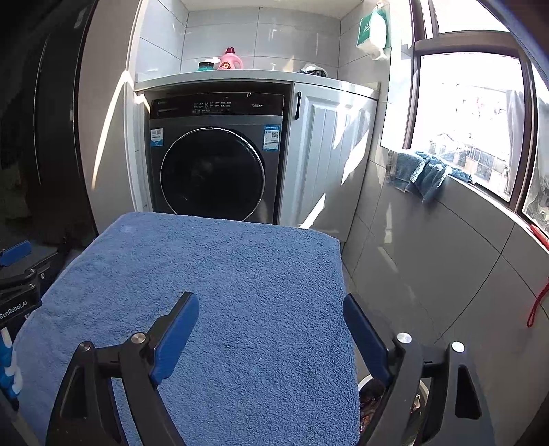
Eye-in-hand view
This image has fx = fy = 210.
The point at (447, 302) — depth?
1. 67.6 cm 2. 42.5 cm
2. 42.5 cm
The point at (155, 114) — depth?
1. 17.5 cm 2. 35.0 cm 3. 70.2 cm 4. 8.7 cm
3. 70.2 cm
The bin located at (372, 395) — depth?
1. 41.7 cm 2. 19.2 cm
1. 41.7 cm
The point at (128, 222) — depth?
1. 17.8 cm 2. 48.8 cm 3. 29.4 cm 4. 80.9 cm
2. 48.8 cm
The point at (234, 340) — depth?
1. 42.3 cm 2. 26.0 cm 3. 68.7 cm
2. 26.0 cm
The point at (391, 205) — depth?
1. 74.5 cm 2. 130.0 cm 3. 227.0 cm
1. 74.5 cm
